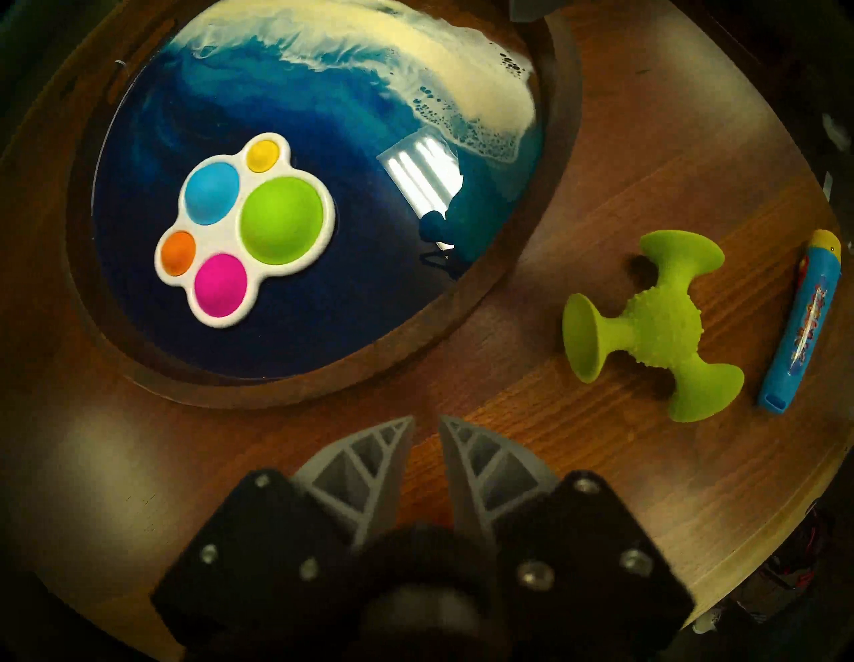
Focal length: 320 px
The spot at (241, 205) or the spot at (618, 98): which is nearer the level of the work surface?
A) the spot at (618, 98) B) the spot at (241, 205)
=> A
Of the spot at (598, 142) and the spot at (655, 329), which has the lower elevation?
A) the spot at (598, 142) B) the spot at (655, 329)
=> A
